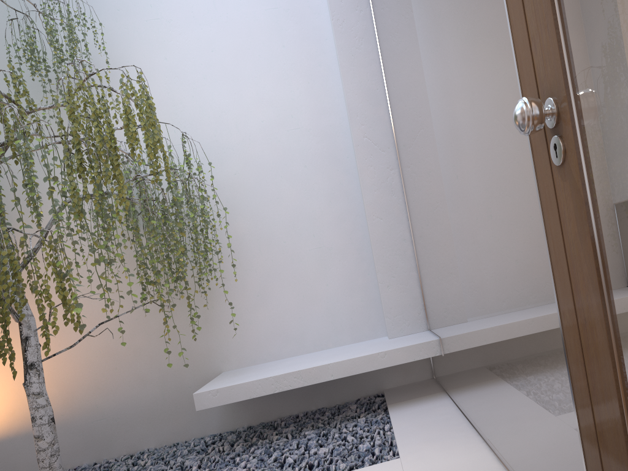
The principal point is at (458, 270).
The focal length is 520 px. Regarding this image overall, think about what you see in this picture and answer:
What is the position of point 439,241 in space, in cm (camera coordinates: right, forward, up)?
(-10, 262, 15)

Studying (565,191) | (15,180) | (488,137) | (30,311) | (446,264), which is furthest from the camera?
(15,180)

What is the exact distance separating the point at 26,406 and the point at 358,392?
214cm

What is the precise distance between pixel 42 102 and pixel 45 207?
0.70 meters

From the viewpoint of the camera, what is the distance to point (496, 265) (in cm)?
165

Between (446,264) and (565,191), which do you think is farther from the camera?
(446,264)

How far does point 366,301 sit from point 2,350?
6.78 ft

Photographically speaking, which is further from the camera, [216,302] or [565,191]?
[216,302]

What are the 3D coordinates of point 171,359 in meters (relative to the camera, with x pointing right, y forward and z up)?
(-1.97, 3.56, -0.62)

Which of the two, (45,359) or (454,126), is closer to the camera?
(454,126)

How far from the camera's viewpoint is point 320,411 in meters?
3.70

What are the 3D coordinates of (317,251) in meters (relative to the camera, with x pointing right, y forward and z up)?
(-1.03, 3.75, 0.14)

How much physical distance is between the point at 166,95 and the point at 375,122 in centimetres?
144

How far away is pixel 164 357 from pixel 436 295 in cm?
200

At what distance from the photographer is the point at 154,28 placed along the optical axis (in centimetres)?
356

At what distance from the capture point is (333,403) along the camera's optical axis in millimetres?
3766

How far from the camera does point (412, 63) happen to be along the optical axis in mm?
2479

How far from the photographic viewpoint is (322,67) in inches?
149

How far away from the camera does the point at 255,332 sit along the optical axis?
3664 millimetres

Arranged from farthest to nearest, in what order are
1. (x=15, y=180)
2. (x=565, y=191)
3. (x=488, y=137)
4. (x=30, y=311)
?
(x=15, y=180)
(x=30, y=311)
(x=488, y=137)
(x=565, y=191)

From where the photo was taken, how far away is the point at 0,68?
11.1ft

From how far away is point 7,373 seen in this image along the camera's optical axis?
336 cm

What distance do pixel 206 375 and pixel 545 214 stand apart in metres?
3.24
